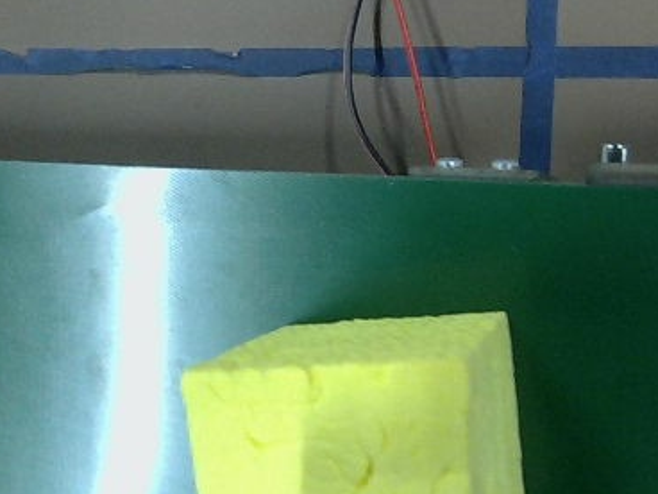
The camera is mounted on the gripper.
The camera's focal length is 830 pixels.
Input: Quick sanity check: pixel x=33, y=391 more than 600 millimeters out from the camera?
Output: No
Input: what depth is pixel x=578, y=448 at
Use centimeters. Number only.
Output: 20.1
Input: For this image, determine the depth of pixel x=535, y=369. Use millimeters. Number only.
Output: 203
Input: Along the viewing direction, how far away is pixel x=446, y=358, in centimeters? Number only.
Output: 14.4
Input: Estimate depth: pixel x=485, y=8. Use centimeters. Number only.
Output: 26.9
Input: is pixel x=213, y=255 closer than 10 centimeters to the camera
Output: No
